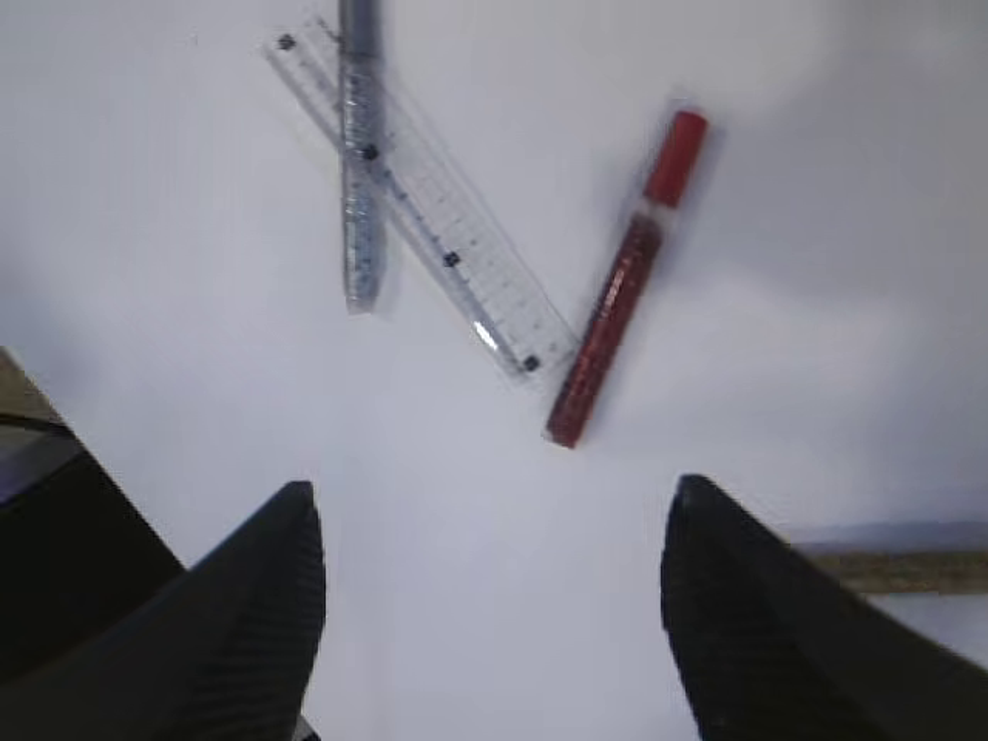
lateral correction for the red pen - Right
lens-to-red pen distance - 28.1 centimeters
